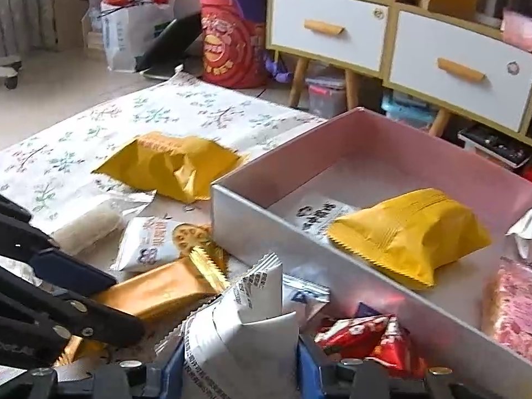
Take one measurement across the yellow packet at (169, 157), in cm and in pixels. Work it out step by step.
Real span ≈ 4.5 cm
Edge pixels: (159, 193), (175, 137)
Span in pixels = √((175 - 159)² + (193 - 137)²) = 58 px
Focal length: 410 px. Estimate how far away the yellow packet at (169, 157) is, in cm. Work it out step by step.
Depth = focal length × real span / span in pixels = 410 × 4.5 / 58 = 31.8 cm
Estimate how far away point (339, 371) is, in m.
0.099
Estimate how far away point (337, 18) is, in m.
0.955
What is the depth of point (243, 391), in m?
0.122
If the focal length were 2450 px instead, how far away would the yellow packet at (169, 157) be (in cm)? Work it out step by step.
Depth = focal length × real span / span in pixels = 2450 × 4.5 / 58 = 190.1 cm
